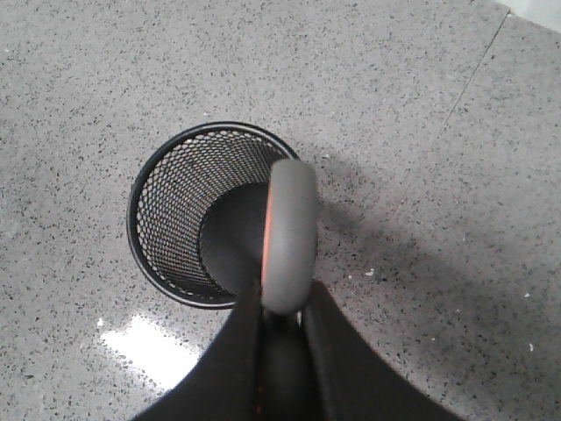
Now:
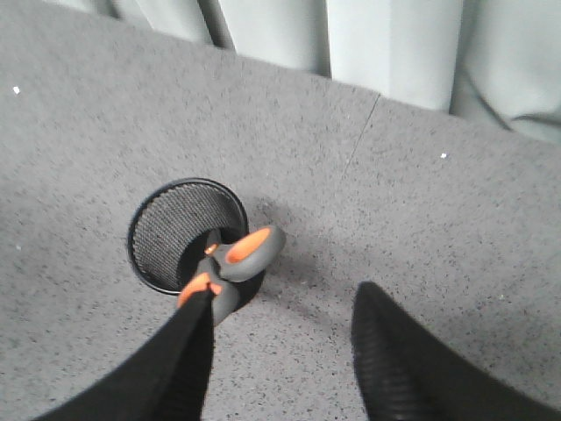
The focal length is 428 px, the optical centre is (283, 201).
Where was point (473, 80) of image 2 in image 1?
out of view
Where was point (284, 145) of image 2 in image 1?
[361, 72]
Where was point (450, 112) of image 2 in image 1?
out of view
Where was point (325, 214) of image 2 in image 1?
[410, 180]
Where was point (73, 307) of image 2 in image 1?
[61, 261]
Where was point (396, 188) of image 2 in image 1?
[520, 154]
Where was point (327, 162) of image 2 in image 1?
[421, 104]
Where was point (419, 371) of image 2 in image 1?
on the gripper
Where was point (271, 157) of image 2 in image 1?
[340, 88]
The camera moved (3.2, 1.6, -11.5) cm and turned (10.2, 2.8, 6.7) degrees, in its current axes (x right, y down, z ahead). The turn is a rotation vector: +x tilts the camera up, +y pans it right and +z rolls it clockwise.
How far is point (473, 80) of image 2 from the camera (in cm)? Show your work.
In image 1: out of view, so can't triangulate
Estimated depth ≈ 44.7 cm
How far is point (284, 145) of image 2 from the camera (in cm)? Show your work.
In image 1: (361, 72)
Lens distortion: small
Without the rotation = (361, 72) rotated by (-10.2, -2.8, -6.7) degrees = (327, 146)
Disparity in x = 327 − 284 = 43 px
Pixels from centre = 327 − 283 = 44 px
Depth = (focal length × move right − pixels from centre × move ahead) ÷ disparity = (428 × 3.2 − 44 × (-11.5)) ÷ 43 = (1369.6 − (-506)) ÷ 43 = 1875.6 ÷ 43 = 43.6 cm
